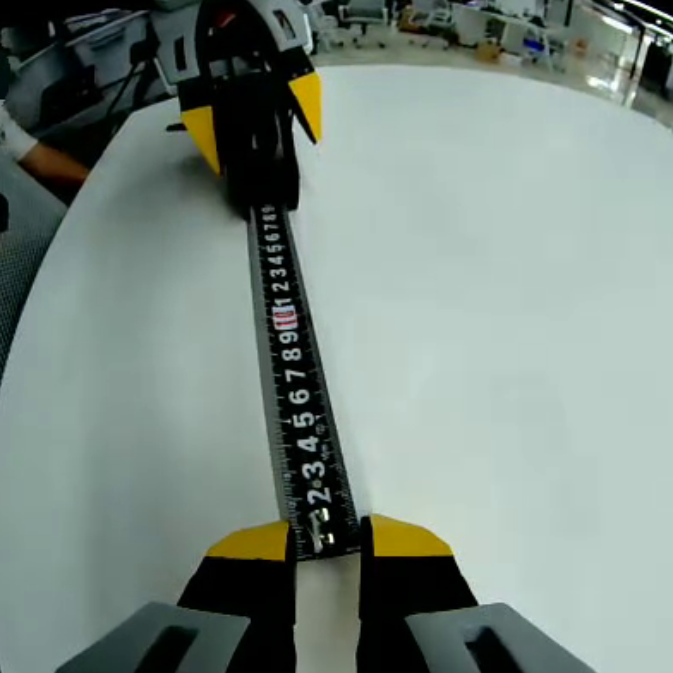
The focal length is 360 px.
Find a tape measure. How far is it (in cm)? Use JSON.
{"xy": [309, 466], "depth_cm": 12.9}
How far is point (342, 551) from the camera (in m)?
0.110
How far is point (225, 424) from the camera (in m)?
0.150
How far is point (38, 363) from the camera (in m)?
0.171
